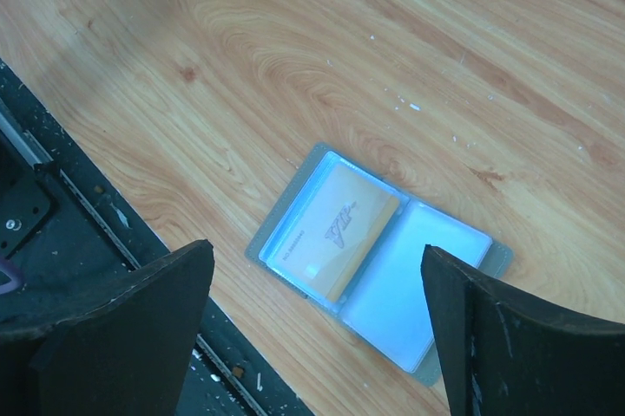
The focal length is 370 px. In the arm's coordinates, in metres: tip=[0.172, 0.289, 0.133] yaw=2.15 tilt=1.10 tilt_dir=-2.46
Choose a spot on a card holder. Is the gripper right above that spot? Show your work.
Card holder: pixel (393, 284)
Going straight down, the gripper lands at: (355, 265)
Error right in the picture: about 0.025 m
Error up in the picture: about -0.014 m
Picture right, in the arm's axes = (cos(yaw), sin(yaw)) = (cos(2.15), sin(2.15)) = (-0.547, 0.837)
Picture up, in the arm's axes = (-sin(yaw), cos(yaw)) = (-0.837, -0.547)
Move = error right * picture right + error up * picture up = 0.025 * (-0.547, 0.837) + (-0.014) * (-0.837, -0.547) = (-0.002, 0.029) m
Goal = tip + move = (0.172, 0.289) + (-0.002, 0.029) = (0.170, 0.318) m
Distance to move = sqrt((-0.002)^2 + 0.029^2) = 0.029 m
Lined up (within 0.02 m)? 0.029 >= 0.02, so no
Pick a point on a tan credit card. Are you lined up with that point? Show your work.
Tan credit card: pixel (344, 227)
Going straight down, the gripper lands at: (355, 265)
Error right in the picture: about -0.008 m
Error up in the picture: about 0.027 m
Picture right, in the arm's axes = (cos(yaw), sin(yaw)) = (cos(2.15), sin(2.15)) = (-0.547, 0.837)
Picture up, in the arm's axes = (-sin(yaw), cos(yaw)) = (-0.837, -0.547)
Move = error right * picture right + error up * picture up = -0.008 * (-0.547, 0.837) + 0.027 * (-0.837, -0.547) = (-0.018, -0.021) m
Goal = tip + move = (0.172, 0.289) + (-0.018, -0.021) = (0.154, 0.268) m
Distance to move = sqrt((-0.018)^2 + (-0.021)^2) = 0.028 m
Lined up (within 0.02 m)? 0.028 >= 0.02, so no
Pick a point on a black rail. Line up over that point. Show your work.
Black rail: pixel (97, 215)
Going straight down, the gripper lands at: (355, 265)
Error right in the picture: about -0.230 m
Error up in the picture: about 0.047 m
Picture right, in the arm's axes = (cos(yaw), sin(yaw)) = (cos(2.15), sin(2.15)) = (-0.547, 0.837)
Picture up, in the arm's axes = (-sin(yaw), cos(yaw)) = (-0.837, -0.547)
Move = error right * picture right + error up * picture up = -0.230 * (-0.547, 0.837) + 0.047 * (-0.837, -0.547) = (0.086, -0.218) m
Goal = tip + move = (0.172, 0.289) + (0.086, -0.218) = (0.258, 0.071) m
Distance to move = sqrt(0.086^2 + (-0.218)^2) = 0.234 m
Already lined up (within 0.02 m)? 0.234 >= 0.02, so no
